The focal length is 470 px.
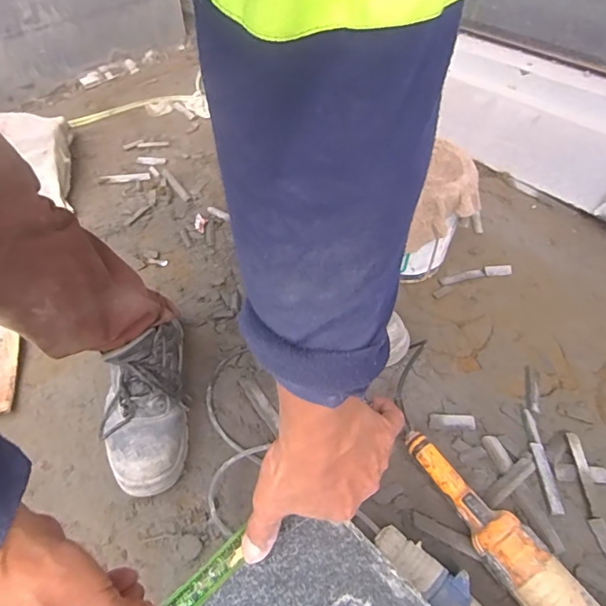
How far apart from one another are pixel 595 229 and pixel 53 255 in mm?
1018

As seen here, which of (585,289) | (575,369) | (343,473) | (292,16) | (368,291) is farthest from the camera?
(585,289)

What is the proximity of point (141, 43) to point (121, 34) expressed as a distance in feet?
0.219

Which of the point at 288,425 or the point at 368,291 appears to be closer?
the point at 368,291

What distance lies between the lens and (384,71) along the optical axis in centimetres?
14.0

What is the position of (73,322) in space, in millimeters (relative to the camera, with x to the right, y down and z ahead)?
(-249, 21, 506)

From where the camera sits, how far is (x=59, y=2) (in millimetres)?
1269

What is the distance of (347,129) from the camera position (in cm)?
15.1

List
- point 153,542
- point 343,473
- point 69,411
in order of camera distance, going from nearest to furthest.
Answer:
1. point 343,473
2. point 153,542
3. point 69,411

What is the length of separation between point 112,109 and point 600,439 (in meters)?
1.342

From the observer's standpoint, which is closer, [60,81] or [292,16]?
[292,16]

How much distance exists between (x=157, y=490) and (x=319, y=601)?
31.2 centimetres

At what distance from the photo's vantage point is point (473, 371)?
763mm

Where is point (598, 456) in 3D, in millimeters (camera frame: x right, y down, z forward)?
(430, 224, 680)

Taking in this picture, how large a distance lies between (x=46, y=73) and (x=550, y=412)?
60.16 inches

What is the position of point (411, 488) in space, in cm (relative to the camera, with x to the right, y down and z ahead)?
(14.7, 25.2, 63.5)

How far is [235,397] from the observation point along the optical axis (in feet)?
2.386

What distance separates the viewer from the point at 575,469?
2.134 ft

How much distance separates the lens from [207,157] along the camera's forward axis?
1141mm

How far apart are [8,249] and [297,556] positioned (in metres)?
0.359

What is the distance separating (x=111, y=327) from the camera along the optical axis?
56.6 centimetres

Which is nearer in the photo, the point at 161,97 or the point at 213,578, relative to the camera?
the point at 213,578

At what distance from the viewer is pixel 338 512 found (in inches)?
14.39
